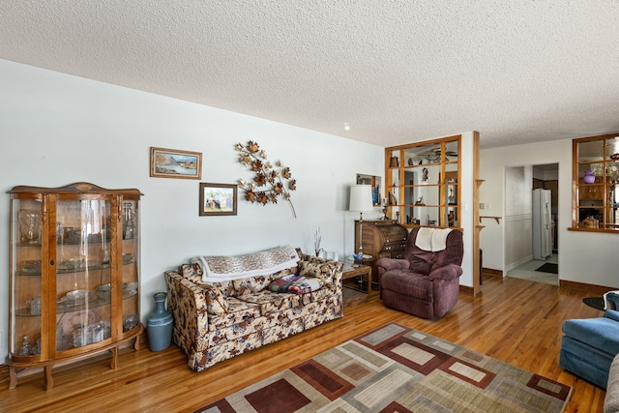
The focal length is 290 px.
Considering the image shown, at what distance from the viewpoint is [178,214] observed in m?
3.00

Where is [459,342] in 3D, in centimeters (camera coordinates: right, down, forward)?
(145, 132, 275)

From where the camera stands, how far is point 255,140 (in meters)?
3.59

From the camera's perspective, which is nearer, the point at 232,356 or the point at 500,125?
the point at 232,356

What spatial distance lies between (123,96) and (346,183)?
3196 millimetres

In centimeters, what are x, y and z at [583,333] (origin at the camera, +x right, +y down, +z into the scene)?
(208, 96, 216)

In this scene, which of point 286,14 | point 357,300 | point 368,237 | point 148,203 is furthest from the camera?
point 368,237

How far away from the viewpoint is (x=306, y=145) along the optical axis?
4137 millimetres

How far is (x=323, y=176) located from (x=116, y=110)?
2677mm

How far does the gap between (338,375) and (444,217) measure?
3256 millimetres

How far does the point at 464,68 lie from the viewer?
227cm

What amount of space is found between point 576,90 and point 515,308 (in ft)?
8.55

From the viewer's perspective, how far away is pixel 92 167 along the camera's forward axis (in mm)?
2543

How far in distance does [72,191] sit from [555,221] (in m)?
9.88

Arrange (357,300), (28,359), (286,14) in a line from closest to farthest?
(286,14) → (28,359) → (357,300)

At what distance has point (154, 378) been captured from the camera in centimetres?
220

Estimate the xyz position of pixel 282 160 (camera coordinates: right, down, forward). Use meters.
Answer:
(-0.36, -0.63, 3.85)

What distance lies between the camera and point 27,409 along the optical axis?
187 cm

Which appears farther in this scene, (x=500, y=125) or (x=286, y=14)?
(x=500, y=125)

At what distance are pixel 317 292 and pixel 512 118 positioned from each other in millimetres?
3209

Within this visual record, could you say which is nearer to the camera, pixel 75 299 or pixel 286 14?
pixel 286 14

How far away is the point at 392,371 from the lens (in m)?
2.27

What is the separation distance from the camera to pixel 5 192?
219 cm
